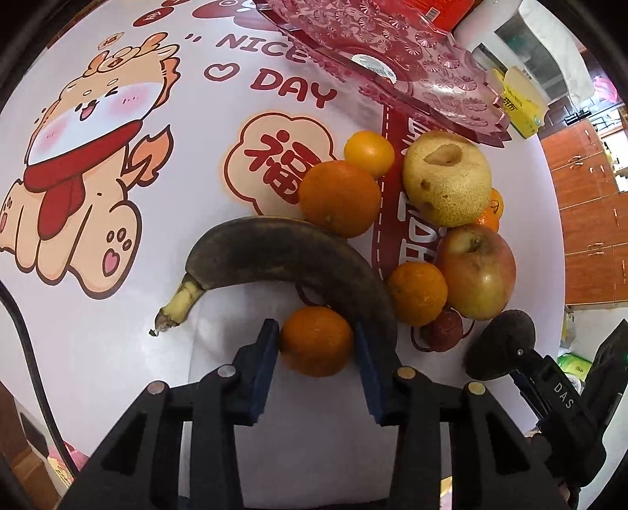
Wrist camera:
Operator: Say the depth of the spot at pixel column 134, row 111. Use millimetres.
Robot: The depth is 121 millimetres.
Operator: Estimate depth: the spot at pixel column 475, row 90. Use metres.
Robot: Roughly 0.176 metres from the viewpoint.
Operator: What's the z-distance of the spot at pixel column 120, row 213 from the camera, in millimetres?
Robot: It's roughly 116 millimetres from the lens.
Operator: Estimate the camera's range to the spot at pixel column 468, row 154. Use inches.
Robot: It's roughly 4.8 inches from the lens.
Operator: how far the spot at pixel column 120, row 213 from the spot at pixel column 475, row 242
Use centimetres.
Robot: Just about 23.1 centimetres.
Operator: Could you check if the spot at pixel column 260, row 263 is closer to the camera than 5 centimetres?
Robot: no
